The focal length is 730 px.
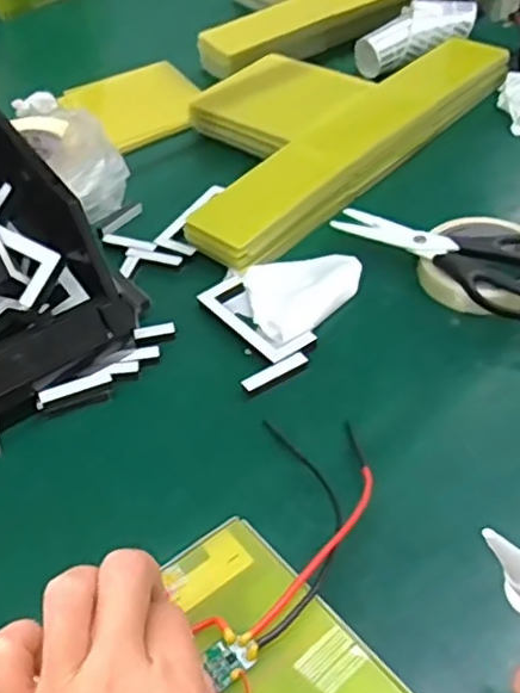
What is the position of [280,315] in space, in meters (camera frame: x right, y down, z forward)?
(0.014, -0.023, 0.556)

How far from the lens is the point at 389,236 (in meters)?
0.61

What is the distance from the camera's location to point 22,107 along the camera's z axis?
0.78m

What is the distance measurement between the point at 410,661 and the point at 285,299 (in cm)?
28.1

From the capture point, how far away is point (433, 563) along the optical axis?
418 mm

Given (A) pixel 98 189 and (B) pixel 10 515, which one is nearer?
(B) pixel 10 515

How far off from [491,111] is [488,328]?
12.54 inches

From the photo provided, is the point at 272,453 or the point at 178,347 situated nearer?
the point at 272,453

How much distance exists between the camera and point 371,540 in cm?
42.4

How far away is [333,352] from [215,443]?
115 mm

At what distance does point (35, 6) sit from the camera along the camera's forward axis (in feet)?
3.34

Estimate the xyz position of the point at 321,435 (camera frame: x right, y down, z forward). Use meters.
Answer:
(0.039, 0.060, 0.483)

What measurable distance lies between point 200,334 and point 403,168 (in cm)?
30.5

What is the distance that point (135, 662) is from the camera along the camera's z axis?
234mm

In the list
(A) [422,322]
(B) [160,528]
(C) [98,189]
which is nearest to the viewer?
(B) [160,528]

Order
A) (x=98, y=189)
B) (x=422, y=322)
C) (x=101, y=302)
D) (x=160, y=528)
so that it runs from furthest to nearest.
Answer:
(x=98, y=189), (x=422, y=322), (x=101, y=302), (x=160, y=528)

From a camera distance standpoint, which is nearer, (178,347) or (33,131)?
(178,347)

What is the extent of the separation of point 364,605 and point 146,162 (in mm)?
531

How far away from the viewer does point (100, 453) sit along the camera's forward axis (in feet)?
1.59

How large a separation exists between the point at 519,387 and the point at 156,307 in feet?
0.91

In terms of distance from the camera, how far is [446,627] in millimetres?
396

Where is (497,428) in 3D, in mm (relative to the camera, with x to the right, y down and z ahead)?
(154, 55, 483)

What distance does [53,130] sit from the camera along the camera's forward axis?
70.0 centimetres
